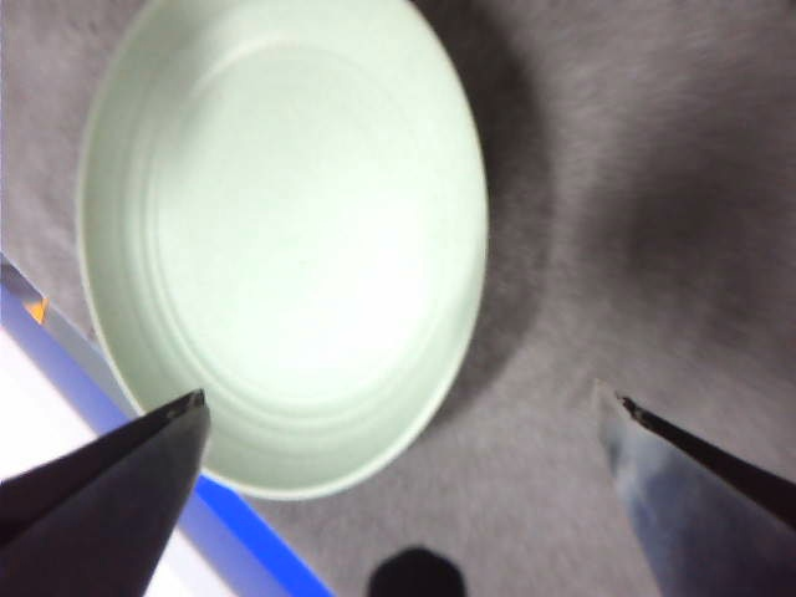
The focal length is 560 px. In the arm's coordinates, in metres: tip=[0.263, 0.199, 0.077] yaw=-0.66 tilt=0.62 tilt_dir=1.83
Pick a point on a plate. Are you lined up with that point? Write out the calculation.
Plate: at (273, 236)
Spot straight below the gripper: (498, 371)
Offset right in the picture ≈ -0.095 m
Offset up in the picture ≈ 0.049 m
Picture right, in the arm's axes = (cos(yaw), sin(yaw)) = (cos(-0.66), sin(-0.66)) = (0.790, -0.613)
Picture up, in the arm's axes = (-sin(yaw), cos(yaw)) = (0.613, 0.790)
Move = offset right × picture right + offset up × picture up = -0.095 × (0.790, -0.613) + 0.049 × (0.613, 0.790) = (-0.045, 0.097) m
New position = tip + move = (0.263, 0.199) + (-0.045, 0.097) = (0.218, 0.296) m
Length of the move = √((-0.045)² + 0.097²) = 0.107 m
Lined up (within 0.02 m)? 0.107 ≥ 0.02, so no
